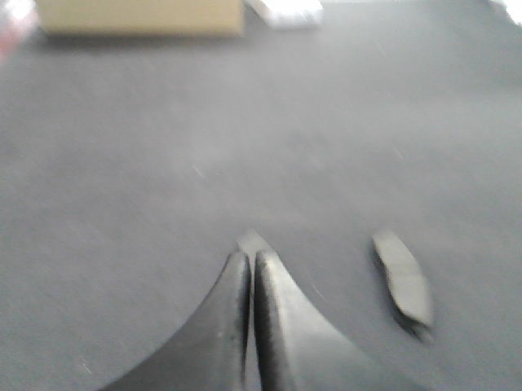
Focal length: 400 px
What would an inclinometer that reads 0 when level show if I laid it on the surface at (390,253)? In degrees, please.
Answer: about 0°
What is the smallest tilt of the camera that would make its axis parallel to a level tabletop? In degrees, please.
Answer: about 39°
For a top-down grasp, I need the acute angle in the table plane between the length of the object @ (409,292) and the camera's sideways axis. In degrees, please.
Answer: about 87°
